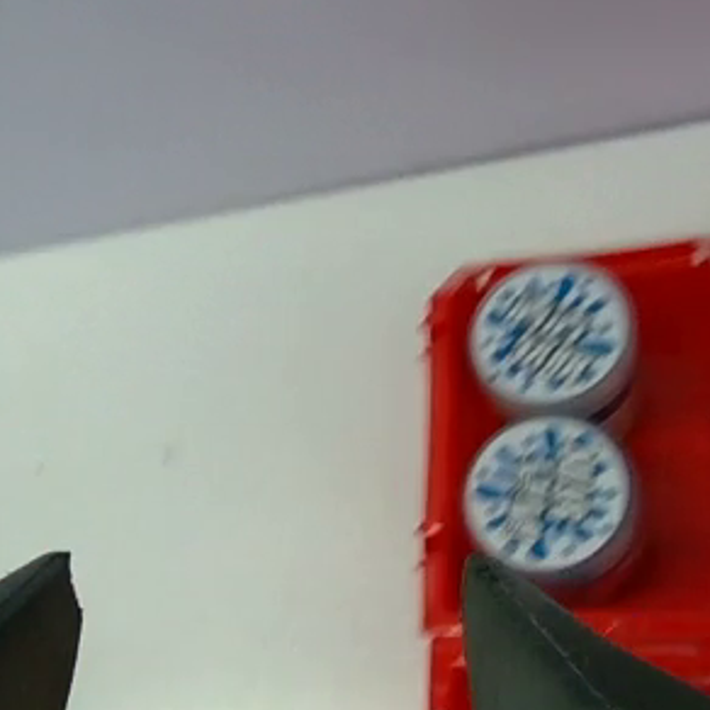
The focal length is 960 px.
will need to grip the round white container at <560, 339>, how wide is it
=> 6.6 cm
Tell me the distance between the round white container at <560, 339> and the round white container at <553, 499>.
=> 6.6 cm
